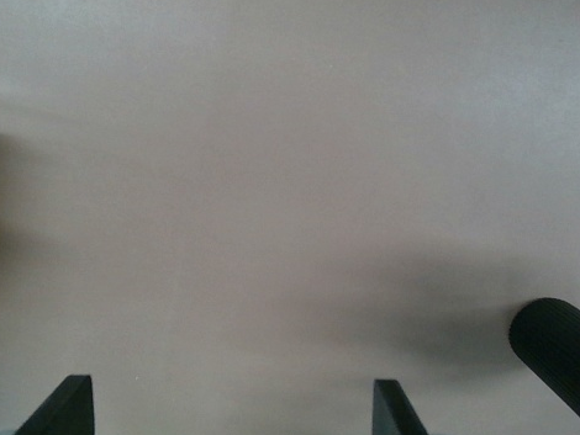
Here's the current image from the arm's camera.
Find the depth of the point at (520, 150). Tell me briefly. -> About 0.587 meters from the camera.
Find the real distance, not the image one, between the point at (315, 265) and the point at (454, 44). Tell me briefly. -> ~0.309 meters
Need depth of the point at (454, 44) from the camera. Tell me briefly. -> Depth: 0.555 meters.
What's the distance to the point at (209, 192) from the camera position? Tell me briefly. -> I'd say 0.581 meters.
What distance separates the point at (530, 433) from the camera? Tell me briefly. -> Its depth is about 0.681 meters.
What's the 3D distance the point at (451, 216) to the point at (380, 51)? Tell me briefly. -> ~0.219 meters
